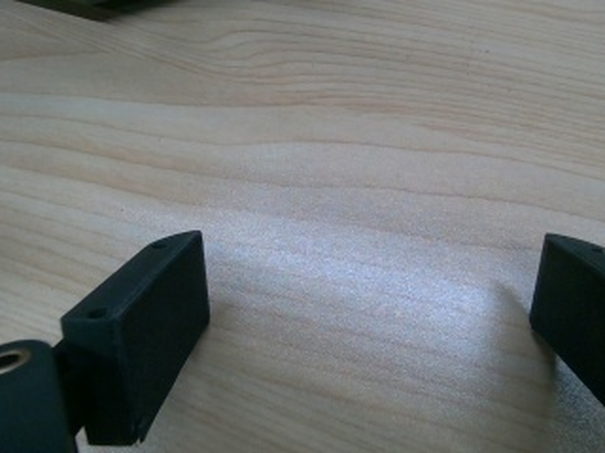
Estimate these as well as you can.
Need the closer of pixel (430, 180) and pixel (110, 67) to the camera. -> pixel (430, 180)
Range to pixel (549, 67)? Use centimeters. Leave out the unit. -> 9.1
Which is the more distant of pixel (411, 289) and pixel (379, 65)? -> pixel (379, 65)
